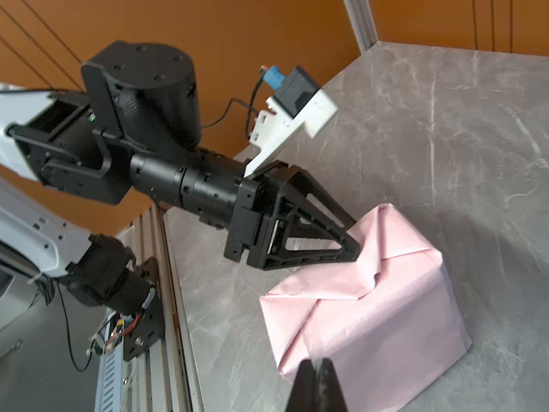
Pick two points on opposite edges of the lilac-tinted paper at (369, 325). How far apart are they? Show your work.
Real size ≈ 14.4 cm
Opposite edges: (321, 264), (421, 391)
Size in the image = √((421 − 321)² + (391 − 264)²) = 162 px
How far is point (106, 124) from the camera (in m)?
0.23
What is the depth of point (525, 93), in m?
0.46
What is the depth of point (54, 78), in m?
0.59
